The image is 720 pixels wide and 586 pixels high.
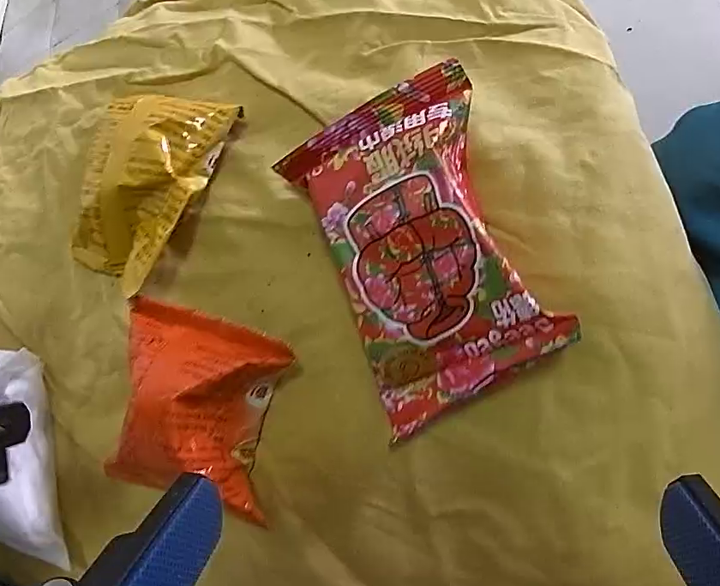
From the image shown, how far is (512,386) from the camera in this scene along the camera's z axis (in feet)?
0.623

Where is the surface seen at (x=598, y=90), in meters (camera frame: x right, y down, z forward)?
(0.101, -0.091, 0.201)

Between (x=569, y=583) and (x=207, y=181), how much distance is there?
230mm

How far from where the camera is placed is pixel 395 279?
19.2 cm

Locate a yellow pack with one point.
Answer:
(145, 183)

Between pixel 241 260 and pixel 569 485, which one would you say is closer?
pixel 569 485

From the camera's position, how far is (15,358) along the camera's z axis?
232 mm

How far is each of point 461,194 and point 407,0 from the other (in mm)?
112

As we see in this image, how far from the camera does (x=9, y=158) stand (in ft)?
0.857

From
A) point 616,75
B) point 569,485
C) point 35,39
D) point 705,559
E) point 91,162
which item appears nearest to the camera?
point 705,559

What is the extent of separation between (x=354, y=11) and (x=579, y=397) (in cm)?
19.8

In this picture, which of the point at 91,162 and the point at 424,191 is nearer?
the point at 424,191

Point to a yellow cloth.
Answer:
[488,560]

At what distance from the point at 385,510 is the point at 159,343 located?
0.374ft

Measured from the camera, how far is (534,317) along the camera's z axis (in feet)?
0.587

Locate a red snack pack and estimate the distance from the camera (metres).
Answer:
[432, 251], 0.186 metres

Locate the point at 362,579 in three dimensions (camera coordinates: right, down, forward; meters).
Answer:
(-0.002, 0.119, 0.197)

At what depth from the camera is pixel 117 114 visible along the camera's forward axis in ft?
0.790

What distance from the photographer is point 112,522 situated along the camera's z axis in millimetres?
228

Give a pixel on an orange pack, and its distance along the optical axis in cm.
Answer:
[192, 406], 19.7 cm

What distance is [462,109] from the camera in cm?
18.9
